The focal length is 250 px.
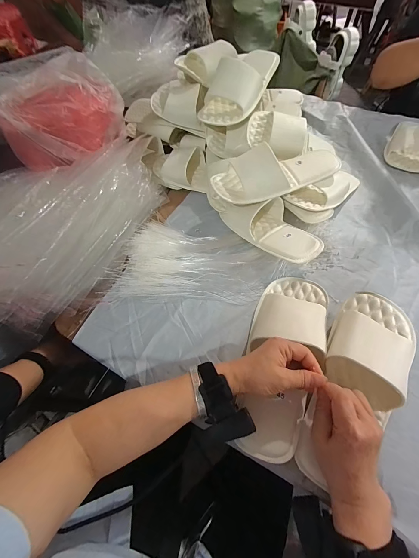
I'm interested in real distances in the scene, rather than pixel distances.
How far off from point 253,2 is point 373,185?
1956 mm

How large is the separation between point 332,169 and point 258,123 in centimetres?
19.2

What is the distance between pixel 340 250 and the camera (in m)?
0.498

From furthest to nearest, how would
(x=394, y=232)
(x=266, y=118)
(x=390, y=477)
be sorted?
(x=266, y=118)
(x=394, y=232)
(x=390, y=477)

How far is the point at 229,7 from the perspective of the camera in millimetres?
1753

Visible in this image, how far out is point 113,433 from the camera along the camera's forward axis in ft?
0.904

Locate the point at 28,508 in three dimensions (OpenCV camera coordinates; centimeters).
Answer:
(-14.9, 18.8, 20.9)

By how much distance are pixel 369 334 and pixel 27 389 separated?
0.531 m

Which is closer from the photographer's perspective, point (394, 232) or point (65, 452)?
point (65, 452)

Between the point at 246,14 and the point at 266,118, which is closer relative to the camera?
the point at 266,118

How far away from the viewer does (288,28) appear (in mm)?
1153

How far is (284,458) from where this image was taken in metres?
0.323

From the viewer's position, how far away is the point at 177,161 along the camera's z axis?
58.8cm

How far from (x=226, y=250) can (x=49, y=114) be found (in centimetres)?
47.7

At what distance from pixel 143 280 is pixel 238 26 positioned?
86.97 inches

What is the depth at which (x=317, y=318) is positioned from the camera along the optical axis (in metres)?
0.381

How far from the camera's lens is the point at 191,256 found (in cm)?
49.4

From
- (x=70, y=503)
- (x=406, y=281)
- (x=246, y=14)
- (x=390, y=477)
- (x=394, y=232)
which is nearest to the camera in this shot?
(x=70, y=503)

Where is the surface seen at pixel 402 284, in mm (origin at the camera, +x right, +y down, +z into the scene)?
(347, 10, 458)

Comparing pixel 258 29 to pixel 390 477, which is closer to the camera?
pixel 390 477

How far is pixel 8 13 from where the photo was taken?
1.024 m

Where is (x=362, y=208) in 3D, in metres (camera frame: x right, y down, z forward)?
(0.331, -0.154, 0.553)

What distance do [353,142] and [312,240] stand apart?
0.393 meters
